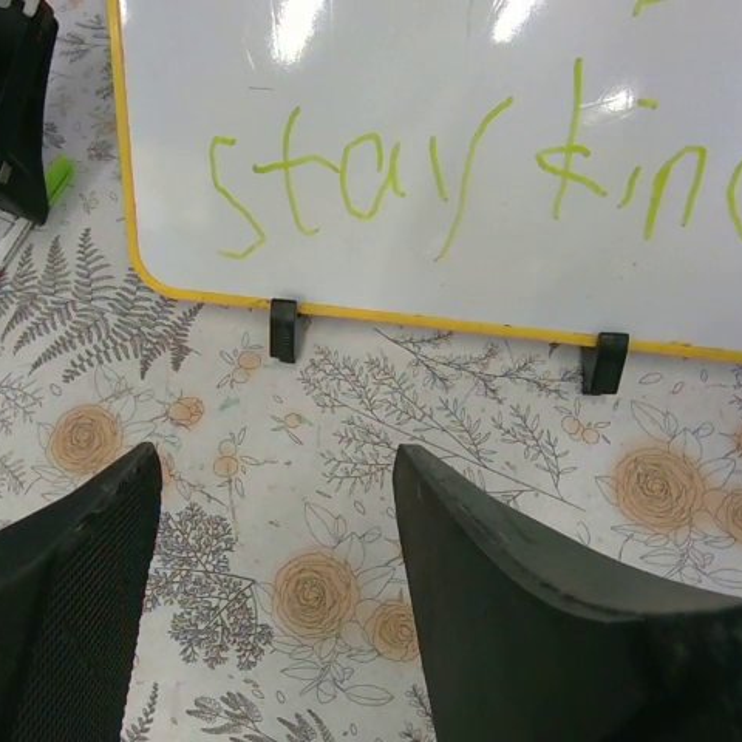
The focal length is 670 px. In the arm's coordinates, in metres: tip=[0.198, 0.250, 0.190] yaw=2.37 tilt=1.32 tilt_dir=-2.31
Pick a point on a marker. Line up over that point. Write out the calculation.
Marker: pixel (61, 169)
Where the gripper would land: (331, 584)
Gap right in the picture ≈ -0.167 m
Gap up in the picture ≈ 0.262 m
Picture right, in the arm's axes = (cos(yaw), sin(yaw)) = (cos(2.37), sin(2.37)) = (-0.717, 0.697)
Picture up, in the arm's axes = (-sin(yaw), cos(yaw)) = (-0.697, -0.717)
Move = gap right × picture right + gap up × picture up = -0.167 × (-0.717, 0.697) + 0.262 × (-0.697, -0.717) = (-0.063, -0.304) m
Goal = tip + move = (0.198, 0.250) + (-0.063, -0.304) = (0.135, -0.054) m
Length of the move = √((-0.063)² + (-0.304)²) = 0.310 m
Already lined up (within 0.02 m)? 0.310 ≥ 0.02, so no
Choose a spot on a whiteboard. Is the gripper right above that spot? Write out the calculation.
Whiteboard: pixel (442, 228)
Where the gripper would land: (331, 584)
Gap right in the picture ≈ 0.061 m
Gap up in the picture ≈ 0.148 m
Picture right, in the arm's axes = (cos(yaw), sin(yaw)) = (cos(2.37), sin(2.37)) = (-0.717, 0.697)
Picture up, in the arm's axes = (-sin(yaw), cos(yaw)) = (-0.697, -0.717)
Move = gap right × picture right + gap up × picture up = 0.061 × (-0.717, 0.697) + 0.148 × (-0.697, -0.717) = (-0.147, -0.064) m
Goal = tip + move = (0.198, 0.250) + (-0.147, -0.064) = (0.051, 0.186) m
Length of the move = √((-0.147)² + (-0.064)²) = 0.160 m
Lined up (within 0.02 m)? 0.160 ≥ 0.02, so no
